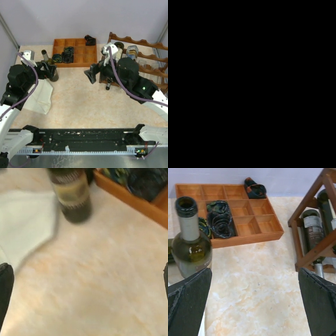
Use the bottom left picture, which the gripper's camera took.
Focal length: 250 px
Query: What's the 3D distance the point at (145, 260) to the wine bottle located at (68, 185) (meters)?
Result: It comes to 0.229 m.
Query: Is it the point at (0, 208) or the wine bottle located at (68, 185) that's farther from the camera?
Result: The point at (0, 208) is more distant.
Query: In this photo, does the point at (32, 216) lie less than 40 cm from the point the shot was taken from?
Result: no
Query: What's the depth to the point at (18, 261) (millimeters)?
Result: Roughly 577 mm from the viewpoint.
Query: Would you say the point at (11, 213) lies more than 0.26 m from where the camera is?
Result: yes
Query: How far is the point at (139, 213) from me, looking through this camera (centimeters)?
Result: About 59.8 cm.
